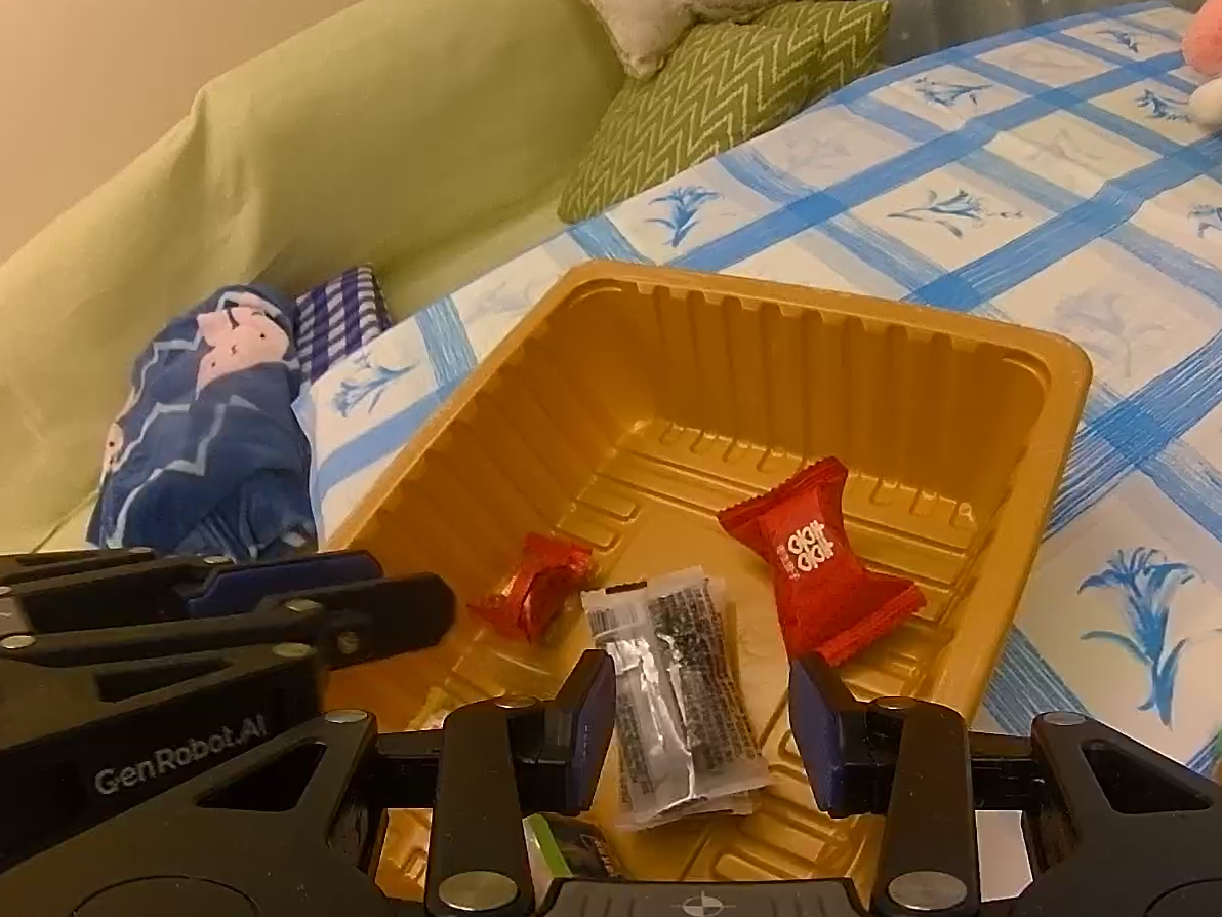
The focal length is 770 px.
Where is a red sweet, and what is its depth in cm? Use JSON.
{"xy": [837, 607], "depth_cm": 23.4}
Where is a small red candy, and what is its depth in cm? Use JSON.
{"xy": [552, 570], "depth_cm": 27.6}
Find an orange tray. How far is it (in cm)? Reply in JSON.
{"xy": [649, 399], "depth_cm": 33.3}
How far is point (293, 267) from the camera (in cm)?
105.5
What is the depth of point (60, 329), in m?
0.918
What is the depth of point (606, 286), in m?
0.307
